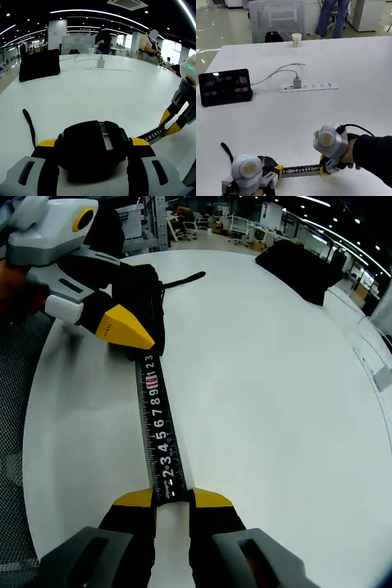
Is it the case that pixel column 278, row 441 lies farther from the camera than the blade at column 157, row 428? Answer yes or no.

yes

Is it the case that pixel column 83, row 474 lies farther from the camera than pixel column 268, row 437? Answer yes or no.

no

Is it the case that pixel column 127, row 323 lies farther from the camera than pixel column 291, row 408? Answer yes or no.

no

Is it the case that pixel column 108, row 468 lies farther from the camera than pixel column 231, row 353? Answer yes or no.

no

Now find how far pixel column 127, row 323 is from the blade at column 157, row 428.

0.086 m

